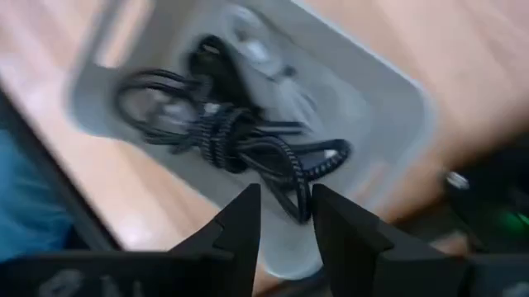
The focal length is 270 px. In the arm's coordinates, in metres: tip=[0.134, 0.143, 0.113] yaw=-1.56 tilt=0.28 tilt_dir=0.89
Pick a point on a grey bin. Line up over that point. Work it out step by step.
Grey bin: at (375, 110)
Where the gripper would land: (309, 144)
Gap right in the picture ≈ 0.051 m
Gap up in the picture ≈ 0.028 m
Picture right, in the arm's axes = (cos(yaw), sin(yaw)) = (cos(-1.56), sin(-1.56)) = (0.011, -1.000)
Picture up, in the arm's axes = (-sin(yaw), cos(yaw)) = (1.000, 0.011)
Move = gap right · picture right + gap up · picture up = 0.051 · (0.011, -1.000) + 0.028 · (1.000, 0.011) = (0.029, -0.051) m
Target = tip + move = (0.134, 0.143) + (0.029, -0.051) = (0.163, 0.092) m
Distance to move = √(0.029² + (-0.051)²) = 0.059 m
Lined up before moving (within 0.02 m)? 0.059 ≥ 0.02, so no
